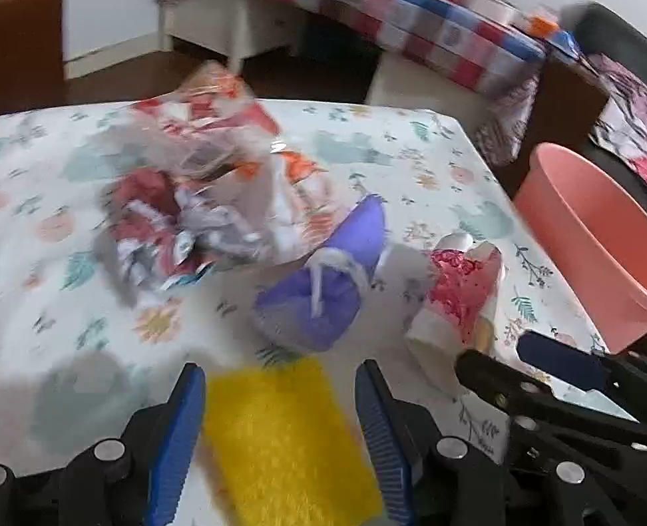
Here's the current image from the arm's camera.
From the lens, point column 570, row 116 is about 85.1 cm away.
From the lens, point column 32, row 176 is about 20.9 cm away.
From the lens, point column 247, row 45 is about 133.3 cm away.
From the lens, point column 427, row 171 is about 33.1 cm away.
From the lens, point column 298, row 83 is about 146.0 cm away.
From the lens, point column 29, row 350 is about 14.7 cm away.
